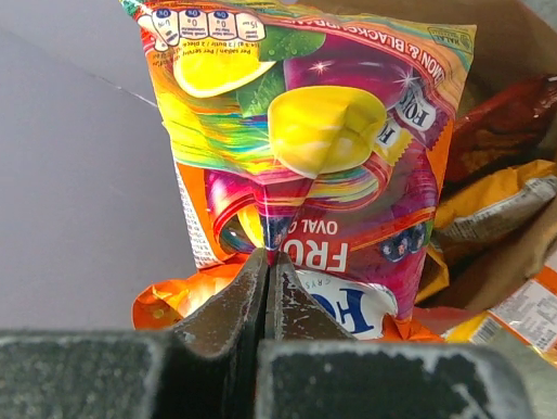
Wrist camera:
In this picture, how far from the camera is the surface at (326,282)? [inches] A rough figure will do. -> 6 in.
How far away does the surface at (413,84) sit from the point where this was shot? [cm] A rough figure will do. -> Close to 15 cm.
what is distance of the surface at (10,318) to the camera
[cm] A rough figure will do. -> 36 cm, roughly.
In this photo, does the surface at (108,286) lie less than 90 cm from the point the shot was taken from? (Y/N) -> Y
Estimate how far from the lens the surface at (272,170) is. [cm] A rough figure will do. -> I'd say 14 cm.
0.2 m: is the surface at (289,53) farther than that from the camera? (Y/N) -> N
